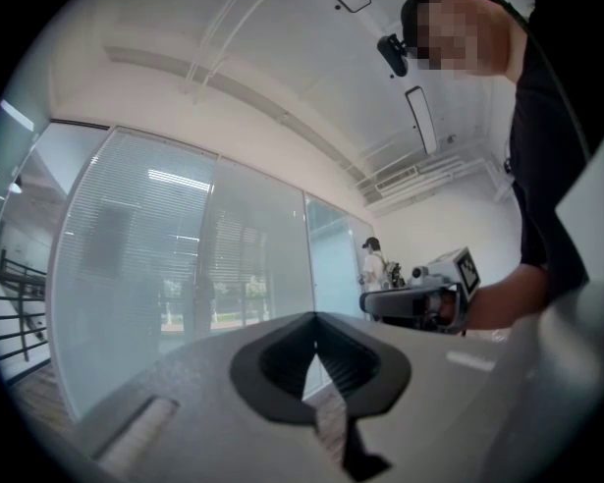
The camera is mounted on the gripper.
**Question:** Between the surface at <181, 284> and the surface at <254, 127>, how much farther out is the latter?
A: 1.53 meters
B: 0.71 meters
**Answer:** B

**Question:** What's the distance to the surface at <240, 152> from the camera position?
A: 2.28 meters
B: 1.25 meters
**Answer:** B

**Question:** How far back from the lens is the surface at <435, 171>?
A: 3.76 meters
B: 2.11 meters
**Answer:** B

**Question:** Depth reading at the surface at <390, 228>?
A: 1.61 meters
B: 5.04 meters
C: 8.91 meters
D: 2.85 meters
**Answer:** D

**Question:** Can you tell me which is farther away, the surface at <415, 202> or the surface at <411, 152>?
A: the surface at <411, 152>
B: the surface at <415, 202>
**Answer:** B

**Question:** The surface at <411, 152> from the surface at <435, 171>, distance?
A: 1.21 meters
B: 2.39 meters
C: 0.62 meters
**Answer:** C

**Question:** Measure the surface at <254, 127> to the surface at <390, 228>, straight line.
A: 6.12 meters
B: 3.00 meters
C: 4.29 meters
D: 8.73 meters
**Answer:** B

